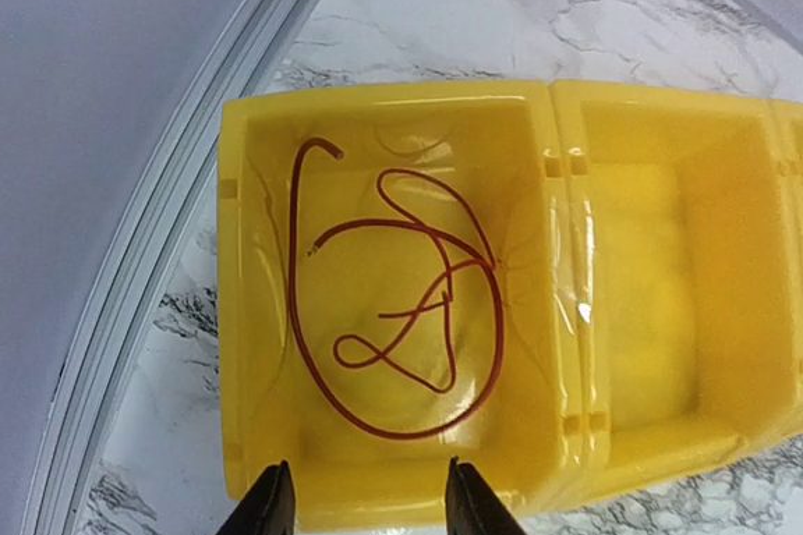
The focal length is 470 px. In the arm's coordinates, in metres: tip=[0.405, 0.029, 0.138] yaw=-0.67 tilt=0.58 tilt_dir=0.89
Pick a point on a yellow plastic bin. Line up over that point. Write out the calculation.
Yellow plastic bin: pixel (478, 138)
Spot straight below the gripper: (368, 393)
Error right in the image ~ 0.046 m
Error up in the image ~ 0.106 m
Image right, in the arm's axes = (cos(yaw), sin(yaw)) = (cos(-0.67), sin(-0.67)) = (0.784, -0.621)
Image up, in the arm's axes = (-sin(yaw), cos(yaw)) = (0.621, 0.784)
Move = error right * image right + error up * image up = 0.046 * (0.784, -0.621) + 0.106 * (0.621, 0.784) = (0.102, 0.055) m
New position = tip + move = (0.405, 0.029) + (0.102, 0.055) = (0.507, 0.084) m
Length of the move = sqrt(0.102**2 + 0.055**2) = 0.116 m
Lined up already (within 0.02 m)? 0.116 >= 0.02, so no
